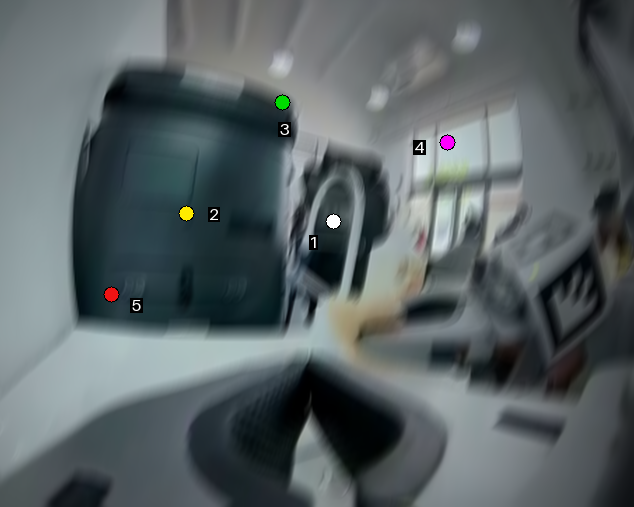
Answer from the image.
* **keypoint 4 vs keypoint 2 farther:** keypoint 4
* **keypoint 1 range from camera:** 101.7 centimetres
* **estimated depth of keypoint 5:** 33.7 centimetres
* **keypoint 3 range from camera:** 44.1 centimetres
